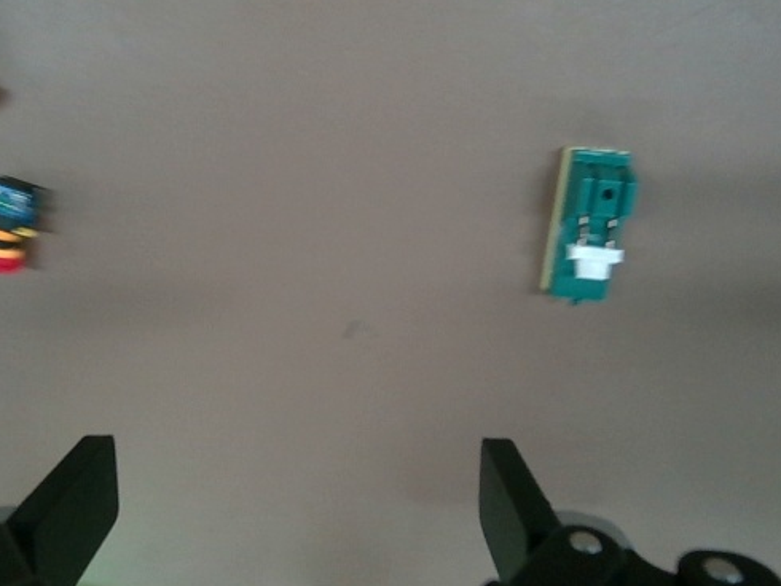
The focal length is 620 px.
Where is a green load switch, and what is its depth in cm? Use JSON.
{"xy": [595, 196], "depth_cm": 46.0}
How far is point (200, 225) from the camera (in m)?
0.523
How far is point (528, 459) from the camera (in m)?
0.570
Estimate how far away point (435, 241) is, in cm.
52.2
